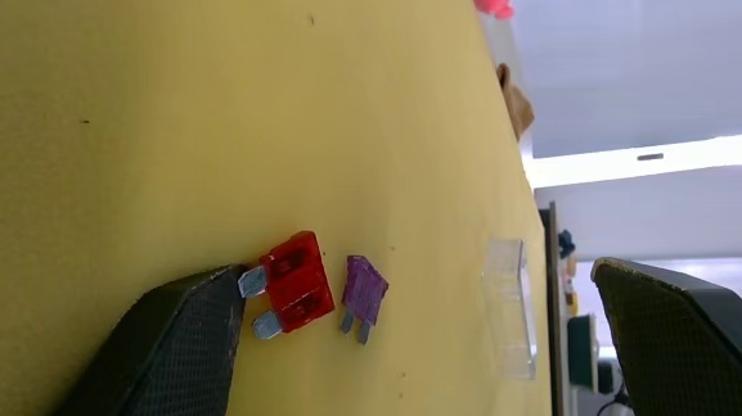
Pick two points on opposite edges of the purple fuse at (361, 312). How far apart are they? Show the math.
Physical size ≈ 2.4 cm
Edge pixels: (358, 341), (369, 261)
Apparent size = √((369 − 358)² + (341 − 261)²) = 81 px
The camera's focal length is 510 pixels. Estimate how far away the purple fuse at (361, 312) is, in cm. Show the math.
Depth = focal length × physical size ÷ apparent size = 510 × 2.4 ÷ 81 = 15.1 cm
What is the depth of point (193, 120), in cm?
9.9
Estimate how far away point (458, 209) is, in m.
0.29
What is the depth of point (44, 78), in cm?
7.3
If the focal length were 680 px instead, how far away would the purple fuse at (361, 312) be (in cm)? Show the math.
Depth = focal length × physical size ÷ apparent size = 680 × 2.4 ÷ 81 = 20.1 cm
